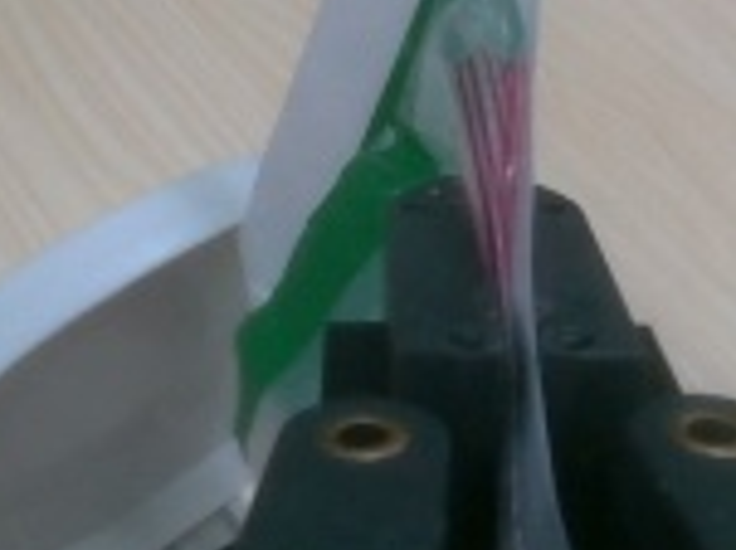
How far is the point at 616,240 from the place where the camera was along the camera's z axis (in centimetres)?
37.7

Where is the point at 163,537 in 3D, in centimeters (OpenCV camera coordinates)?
(-3.6, 4.6, 19.2)

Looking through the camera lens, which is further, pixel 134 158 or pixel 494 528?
pixel 134 158

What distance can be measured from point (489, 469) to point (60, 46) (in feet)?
1.16

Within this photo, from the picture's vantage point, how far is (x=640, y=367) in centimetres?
8.2

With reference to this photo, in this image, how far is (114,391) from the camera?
15.3 cm

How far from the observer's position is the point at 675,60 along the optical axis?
17.08 inches

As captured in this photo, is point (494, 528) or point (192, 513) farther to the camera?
point (192, 513)

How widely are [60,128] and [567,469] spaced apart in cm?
32.6

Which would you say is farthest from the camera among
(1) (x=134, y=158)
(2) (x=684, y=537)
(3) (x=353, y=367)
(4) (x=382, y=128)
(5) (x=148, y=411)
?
(1) (x=134, y=158)

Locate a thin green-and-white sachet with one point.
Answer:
[416, 70]

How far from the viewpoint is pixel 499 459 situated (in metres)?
0.08

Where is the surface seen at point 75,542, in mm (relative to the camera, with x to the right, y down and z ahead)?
(-48, 44, 179)

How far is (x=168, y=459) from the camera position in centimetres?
18.3

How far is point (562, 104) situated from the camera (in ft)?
1.35

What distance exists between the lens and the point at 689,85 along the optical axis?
0.43m

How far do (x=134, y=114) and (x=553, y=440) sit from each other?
326 millimetres

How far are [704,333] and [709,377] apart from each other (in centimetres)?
1.7
